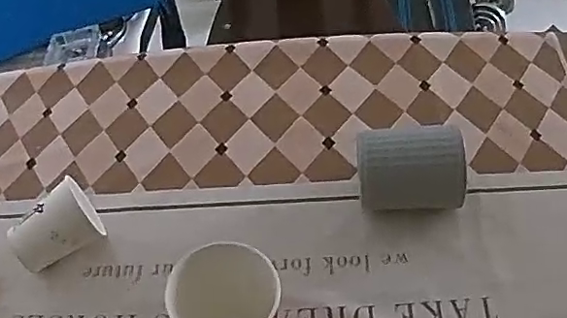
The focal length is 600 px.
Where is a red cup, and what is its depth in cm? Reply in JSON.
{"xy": [222, 290], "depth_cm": 47.5}
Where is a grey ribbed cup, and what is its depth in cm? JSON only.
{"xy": [406, 167], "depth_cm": 56.7}
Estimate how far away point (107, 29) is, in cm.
125.5
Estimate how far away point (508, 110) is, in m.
0.713
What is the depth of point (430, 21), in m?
1.767
